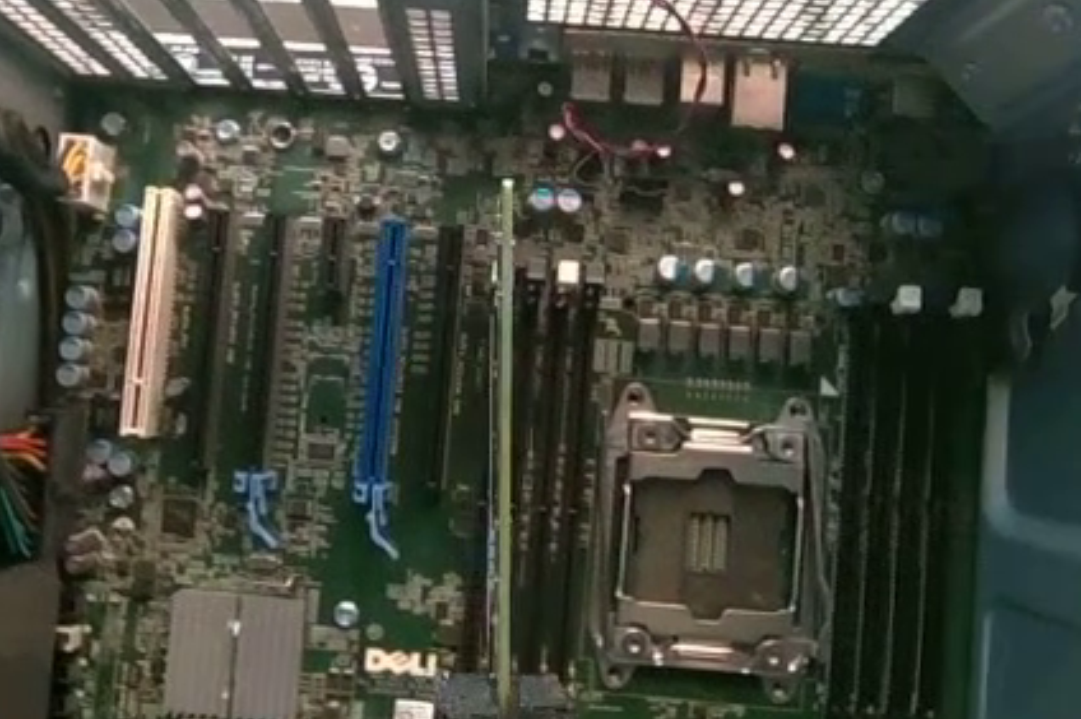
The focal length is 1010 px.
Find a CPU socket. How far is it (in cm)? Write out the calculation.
Pixel: (707, 567)
Edges: (703, 669), (718, 420)
Size in pixels = √((718 - 703)² + (669 - 420)²) = 249 px
Real size ≈ 8.3 cm
Depth = focal length · real size / size in pixels = 1010 · 8.3 / 249 = 33.7 cm
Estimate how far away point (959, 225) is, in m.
0.35
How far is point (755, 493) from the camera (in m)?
0.34
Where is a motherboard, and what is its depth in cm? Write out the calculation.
Pixel: (720, 472)
Edges: (85, 473), (975, 460)
Size in pixels = √((975 - 85)² + (473 - 460)²) = 890 px
Real size ≈ 30.4 cm
Depth = focal length · real size / size in pixels = 1010 · 30.4 / 890 = 34.5 cm
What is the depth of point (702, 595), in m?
0.34
